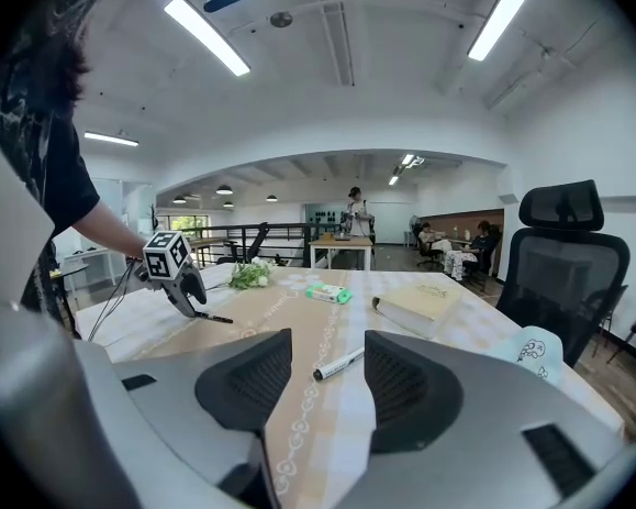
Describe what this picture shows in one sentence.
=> A gripper camera looks across a cloth-covered table with a few small items on it, while a person at the left works with another gripper and other people are in the large white room behind.
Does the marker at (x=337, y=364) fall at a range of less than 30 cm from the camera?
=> yes
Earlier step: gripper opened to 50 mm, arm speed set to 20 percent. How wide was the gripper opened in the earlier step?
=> The gripper was opened to 50 mm.
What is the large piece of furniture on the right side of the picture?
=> A black office chair
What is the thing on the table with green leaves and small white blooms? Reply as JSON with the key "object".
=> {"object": "bunch of flowers"}
